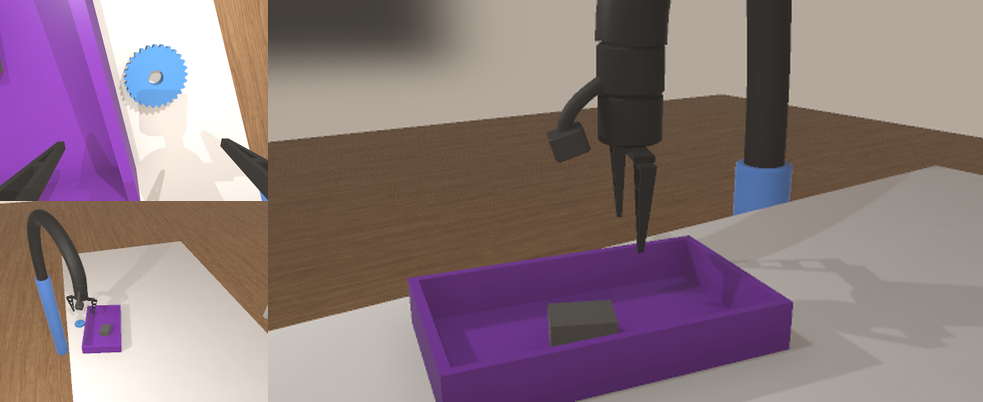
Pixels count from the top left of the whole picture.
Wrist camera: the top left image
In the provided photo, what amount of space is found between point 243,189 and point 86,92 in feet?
0.66

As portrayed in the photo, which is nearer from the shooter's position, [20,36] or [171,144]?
[20,36]

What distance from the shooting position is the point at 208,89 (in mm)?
144

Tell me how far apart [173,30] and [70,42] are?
0.261 ft

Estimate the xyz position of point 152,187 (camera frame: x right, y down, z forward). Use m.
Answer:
(0.020, 0.094, 0.175)

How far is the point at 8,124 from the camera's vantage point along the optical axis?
0.14 metres

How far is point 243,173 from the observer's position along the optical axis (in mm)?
178

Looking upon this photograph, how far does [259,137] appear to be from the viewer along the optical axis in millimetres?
981

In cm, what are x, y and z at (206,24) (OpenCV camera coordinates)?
(5.5, -5.9, 12.6)

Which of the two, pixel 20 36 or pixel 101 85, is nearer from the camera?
pixel 101 85

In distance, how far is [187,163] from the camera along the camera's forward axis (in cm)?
16.8

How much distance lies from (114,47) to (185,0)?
0.204 ft

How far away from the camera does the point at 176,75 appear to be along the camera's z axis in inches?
5.06

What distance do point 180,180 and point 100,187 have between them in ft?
0.28

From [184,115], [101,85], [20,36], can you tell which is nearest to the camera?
[101,85]

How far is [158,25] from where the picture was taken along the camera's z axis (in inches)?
4.85

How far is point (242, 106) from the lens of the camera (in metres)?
0.91
